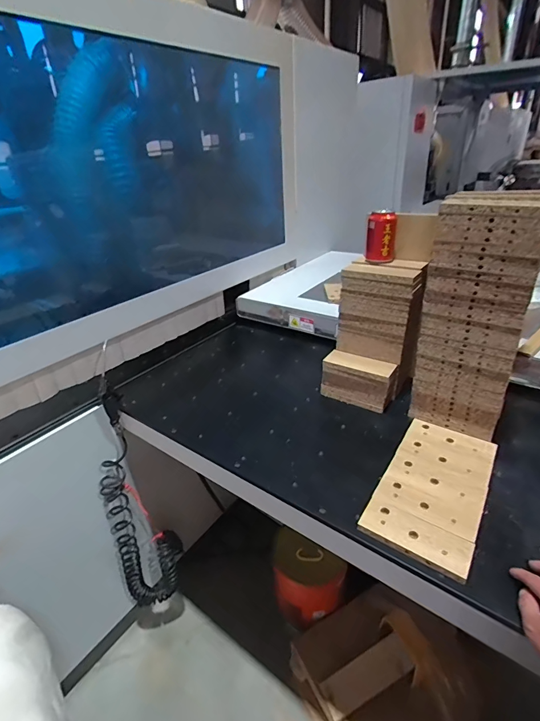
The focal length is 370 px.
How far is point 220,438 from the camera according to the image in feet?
2.797

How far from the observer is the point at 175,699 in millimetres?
1160

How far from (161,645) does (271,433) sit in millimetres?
970

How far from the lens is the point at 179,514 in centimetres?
154.5

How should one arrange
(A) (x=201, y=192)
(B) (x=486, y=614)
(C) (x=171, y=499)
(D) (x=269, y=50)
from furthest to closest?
(A) (x=201, y=192) > (C) (x=171, y=499) > (D) (x=269, y=50) > (B) (x=486, y=614)

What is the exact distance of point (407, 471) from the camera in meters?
0.726

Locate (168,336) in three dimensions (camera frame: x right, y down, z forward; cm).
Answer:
(-32.5, -7.7, 117.9)

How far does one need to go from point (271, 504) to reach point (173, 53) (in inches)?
51.61

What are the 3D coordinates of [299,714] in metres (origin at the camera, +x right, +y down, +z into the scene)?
(0.084, 1.023, 1.110)

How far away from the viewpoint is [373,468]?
754 mm

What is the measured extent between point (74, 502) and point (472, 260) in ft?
3.686

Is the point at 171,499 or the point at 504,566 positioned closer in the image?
the point at 504,566

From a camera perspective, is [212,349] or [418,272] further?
[212,349]

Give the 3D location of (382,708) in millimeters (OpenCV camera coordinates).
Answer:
(290, 902, 1003)

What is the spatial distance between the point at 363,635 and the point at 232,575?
1.951 ft

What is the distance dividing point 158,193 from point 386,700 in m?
2.108

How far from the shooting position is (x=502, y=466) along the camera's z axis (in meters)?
0.752

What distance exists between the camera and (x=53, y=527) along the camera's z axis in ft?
3.291

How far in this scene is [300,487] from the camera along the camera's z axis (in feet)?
2.388

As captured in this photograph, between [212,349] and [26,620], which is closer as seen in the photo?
[26,620]

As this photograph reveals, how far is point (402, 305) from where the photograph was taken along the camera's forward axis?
825mm

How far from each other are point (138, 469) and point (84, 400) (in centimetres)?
59.7

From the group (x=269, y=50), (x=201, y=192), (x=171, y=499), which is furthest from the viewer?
(x=201, y=192)
